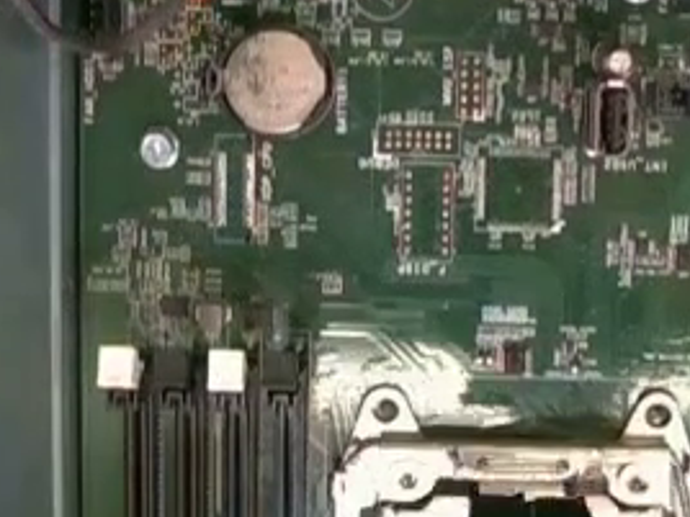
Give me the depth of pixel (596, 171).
20 cm.
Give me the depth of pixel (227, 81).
20 cm.
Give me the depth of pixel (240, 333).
22 cm.
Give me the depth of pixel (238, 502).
22 cm.
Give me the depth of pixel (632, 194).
20 cm.
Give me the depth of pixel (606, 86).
19 cm.
